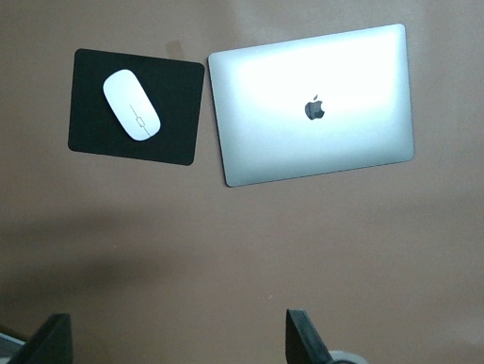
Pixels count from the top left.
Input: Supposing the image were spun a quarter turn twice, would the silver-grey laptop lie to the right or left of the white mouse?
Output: left
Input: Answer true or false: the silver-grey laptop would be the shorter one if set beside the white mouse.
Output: false
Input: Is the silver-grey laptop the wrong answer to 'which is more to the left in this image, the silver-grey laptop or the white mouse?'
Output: yes
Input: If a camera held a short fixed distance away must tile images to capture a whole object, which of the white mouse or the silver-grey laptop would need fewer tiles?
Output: the white mouse
